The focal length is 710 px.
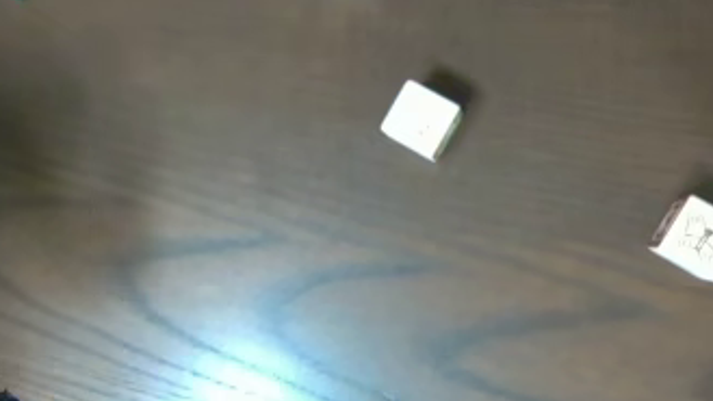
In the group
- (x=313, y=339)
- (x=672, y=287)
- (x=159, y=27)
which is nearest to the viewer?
(x=672, y=287)

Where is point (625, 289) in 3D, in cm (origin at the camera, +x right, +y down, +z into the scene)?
(13.8, 4.5, 36.0)

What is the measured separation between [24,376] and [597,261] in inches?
13.37

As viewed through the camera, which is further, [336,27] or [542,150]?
[336,27]

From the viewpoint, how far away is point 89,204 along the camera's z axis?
1.389 feet

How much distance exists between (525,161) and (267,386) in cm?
18.9

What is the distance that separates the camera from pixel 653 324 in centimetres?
35.7

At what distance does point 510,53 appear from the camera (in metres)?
0.378

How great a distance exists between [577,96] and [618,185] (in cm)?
5.1

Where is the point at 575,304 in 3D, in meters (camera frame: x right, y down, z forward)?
(0.114, 0.054, 0.365)

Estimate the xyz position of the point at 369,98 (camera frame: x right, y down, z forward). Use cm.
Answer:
(0.8, -5.7, 39.2)

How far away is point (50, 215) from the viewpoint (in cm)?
42.8

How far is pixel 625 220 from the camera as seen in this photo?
0.362 m

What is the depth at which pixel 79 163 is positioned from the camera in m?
0.426

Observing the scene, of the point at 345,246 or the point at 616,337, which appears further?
the point at 345,246

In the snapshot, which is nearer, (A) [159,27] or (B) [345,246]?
(B) [345,246]

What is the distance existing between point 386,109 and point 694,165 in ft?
0.533

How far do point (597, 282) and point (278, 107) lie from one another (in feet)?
0.650

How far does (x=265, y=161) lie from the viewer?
402mm

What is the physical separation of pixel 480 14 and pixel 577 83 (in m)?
0.065

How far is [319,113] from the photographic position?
1.303 feet

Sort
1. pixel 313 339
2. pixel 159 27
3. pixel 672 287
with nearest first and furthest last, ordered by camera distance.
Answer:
pixel 672 287, pixel 313 339, pixel 159 27

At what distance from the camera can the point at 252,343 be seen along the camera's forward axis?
39.9 cm
